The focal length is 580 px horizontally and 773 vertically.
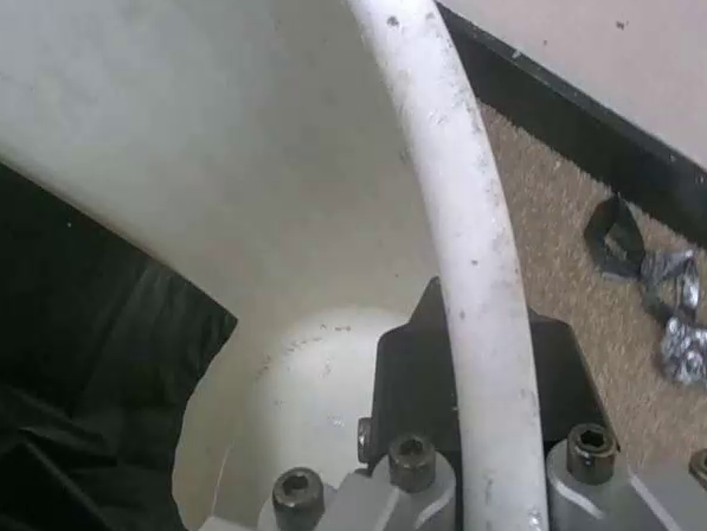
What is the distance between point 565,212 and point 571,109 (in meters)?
0.066

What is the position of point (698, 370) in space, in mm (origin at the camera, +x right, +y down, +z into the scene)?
(271, 62, 421)

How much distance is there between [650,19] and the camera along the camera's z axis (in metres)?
0.398

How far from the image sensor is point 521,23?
1.552 ft

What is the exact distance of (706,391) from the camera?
0.418 m

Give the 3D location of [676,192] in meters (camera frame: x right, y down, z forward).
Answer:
(0.268, -0.046, 0.453)

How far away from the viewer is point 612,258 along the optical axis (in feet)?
1.520

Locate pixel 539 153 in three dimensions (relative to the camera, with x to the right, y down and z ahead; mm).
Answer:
(167, -75, 506)

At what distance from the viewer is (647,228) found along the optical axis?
1.545 ft

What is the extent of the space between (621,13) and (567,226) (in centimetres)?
13.5

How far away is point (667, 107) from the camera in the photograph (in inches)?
16.97

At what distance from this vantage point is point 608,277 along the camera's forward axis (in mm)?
459

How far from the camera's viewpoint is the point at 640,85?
43.5cm

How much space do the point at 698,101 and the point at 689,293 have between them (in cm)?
11.5

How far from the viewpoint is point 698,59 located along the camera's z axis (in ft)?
1.287
